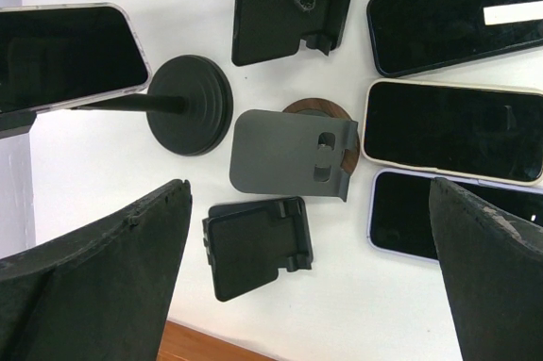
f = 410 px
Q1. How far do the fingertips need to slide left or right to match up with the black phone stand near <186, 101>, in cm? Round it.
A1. left by 13 centimetres

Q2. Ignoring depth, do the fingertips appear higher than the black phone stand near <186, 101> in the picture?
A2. no

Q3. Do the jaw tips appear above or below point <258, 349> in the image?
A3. above

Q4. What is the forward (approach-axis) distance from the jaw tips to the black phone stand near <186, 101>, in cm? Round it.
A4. 23 centimetres

